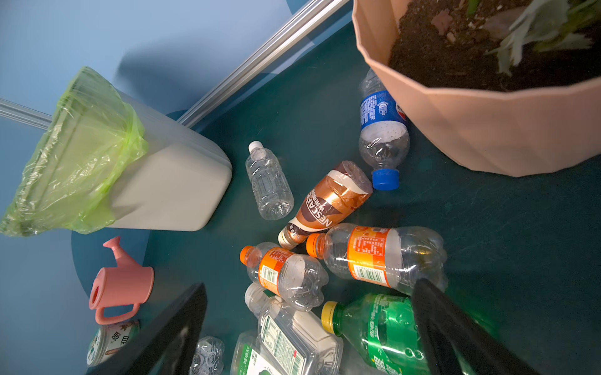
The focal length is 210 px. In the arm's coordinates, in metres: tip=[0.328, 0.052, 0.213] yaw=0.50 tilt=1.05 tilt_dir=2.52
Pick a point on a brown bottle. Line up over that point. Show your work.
Brown bottle: pixel (343, 190)
Spot straight below the gripper: (392, 284)
Offset right in the picture ≈ -0.039 m
Offset up in the picture ≈ 0.098 m
Picture right, in the arm's axes = (cos(yaw), sin(yaw)) = (cos(0.50), sin(0.50)) = (0.878, 0.479)
Picture up, in the arm's axes = (-sin(yaw), cos(yaw)) = (-0.479, 0.878)
Move = offset right × picture right + offset up × picture up = -0.039 × (0.878, 0.479) + 0.098 × (-0.479, 0.878) = (-0.081, 0.067) m
New position = tip + move = (0.328, 0.052) + (-0.081, 0.067) = (0.247, 0.119) m
Distance to move = √((-0.081)² + 0.067²) = 0.105 m
Lined up before moving (within 0.02 m)? 0.105 ≥ 0.02, so no
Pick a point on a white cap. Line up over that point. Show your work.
White cap: pixel (255, 145)
Spot straight below the gripper: (392, 284)
Offset right in the picture ≈ -0.229 m
Offset up in the picture ≈ 0.240 m
Picture right, in the arm's axes = (cos(yaw), sin(yaw)) = (cos(0.50), sin(0.50)) = (0.878, 0.479)
Picture up, in the arm's axes = (-sin(yaw), cos(yaw)) = (-0.479, 0.878)
Move = offset right × picture right + offset up × picture up = -0.229 × (0.878, 0.479) + 0.240 × (-0.479, 0.878) = (-0.316, 0.101) m
New position = tip + move = (0.328, 0.052) + (-0.316, 0.101) = (0.012, 0.153) m
Distance to move = √((-0.316)² + 0.101²) = 0.332 m
Lined up before moving (within 0.02 m)? 0.332 ≥ 0.02, so no
